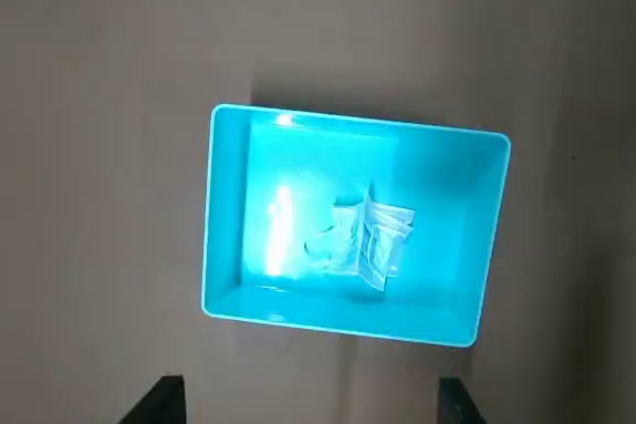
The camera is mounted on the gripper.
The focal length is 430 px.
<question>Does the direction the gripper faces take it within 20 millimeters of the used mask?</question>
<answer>nope</answer>
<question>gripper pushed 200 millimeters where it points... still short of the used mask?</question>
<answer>yep</answer>
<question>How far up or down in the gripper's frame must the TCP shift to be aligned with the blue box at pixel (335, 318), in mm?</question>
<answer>down: 86 millimeters</answer>
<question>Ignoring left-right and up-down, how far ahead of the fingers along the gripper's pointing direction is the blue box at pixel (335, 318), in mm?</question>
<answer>~367 millimeters</answer>
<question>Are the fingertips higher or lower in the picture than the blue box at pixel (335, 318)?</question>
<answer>lower</answer>
